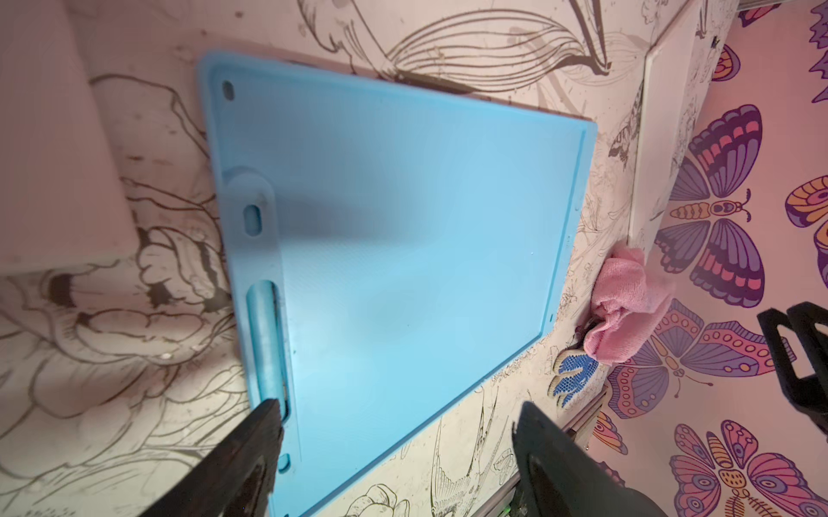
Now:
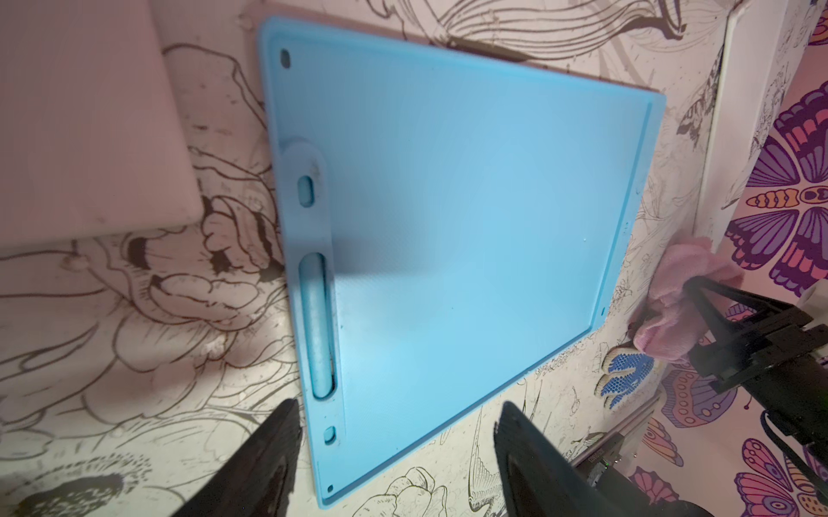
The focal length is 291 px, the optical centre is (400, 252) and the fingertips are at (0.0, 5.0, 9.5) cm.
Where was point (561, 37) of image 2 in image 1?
[502, 72]
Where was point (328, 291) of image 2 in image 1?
[279, 318]
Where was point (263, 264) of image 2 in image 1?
[207, 294]
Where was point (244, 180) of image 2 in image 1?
[185, 210]
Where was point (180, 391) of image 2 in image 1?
[112, 434]
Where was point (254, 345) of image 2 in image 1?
[198, 378]
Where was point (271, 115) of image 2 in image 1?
[213, 146]
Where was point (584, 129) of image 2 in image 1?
[526, 154]
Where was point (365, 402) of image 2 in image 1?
[320, 425]
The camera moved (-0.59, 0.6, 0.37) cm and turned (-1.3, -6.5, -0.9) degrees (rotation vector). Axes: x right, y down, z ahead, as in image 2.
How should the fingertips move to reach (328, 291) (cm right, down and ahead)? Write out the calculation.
In image 1: (279, 318)
Lens distortion: small, but non-square pixels can throw off triangulation
Estimated depth ≈ 11.2 cm
Right of the camera = (x − centre x) × depth ÷ focal length = (328 − 400) × 11.2 ÷ 291 = -2.8 cm
Down from the camera = (y − centre y) × depth ÷ focal length = (291 − 252) × 11.2 ÷ 291 = 1.5 cm
From the fingertips = (right, down, depth) − fingertips = (-2.8, 1.5, 11.2) − (0.0, 5.0, 9.5) = (-2.8, -3.5, 1.7) cm
If I closed now, would that point be between the fingertips? no
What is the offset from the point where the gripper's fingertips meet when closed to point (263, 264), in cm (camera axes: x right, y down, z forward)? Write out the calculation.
In image 1: (207, 294)
Lens distortion: small
With the camera's turn undone = (207, 294) rotated by (1.3, 6.5, 0.9) degrees = (251, 282)
Disparity in y = 282 − 264 = 18 px
Pixels from centre = 282 − 252 = 30 px
Depth = (focal length × move down − pixels from centre × move ahead) ÷ disparity = (291 × 0.6 − 30 × 0.37) ÷ 18 = (174.6 − 11.1) ÷ 18 = 163.5 ÷ 18 = 9.1 cm
Right of the camera = (x − centre x) × depth ÷ focal length = (263 − 400) × 9.1 ÷ 291 = -4.3 cm
Down from the camera = (y − centre y) × depth ÷ focal length = (264 − 252) × 9.1 ÷ 291 = 0.4 cm
From the fingertips = (right, down, depth) − fingertips = (-4.3, 0.4, 9.1) − (0.0, 5.0, 9.5) = (-4.3, -4.6, -0.4) cm
If I closed now, would that point be between the fingertips? no
